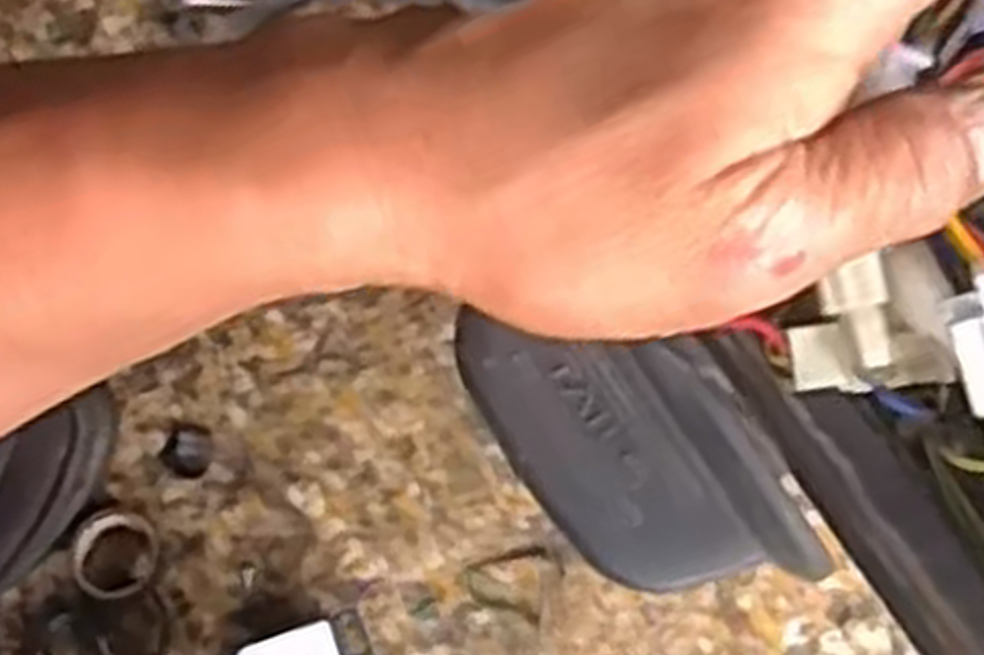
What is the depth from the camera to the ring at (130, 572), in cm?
77.9
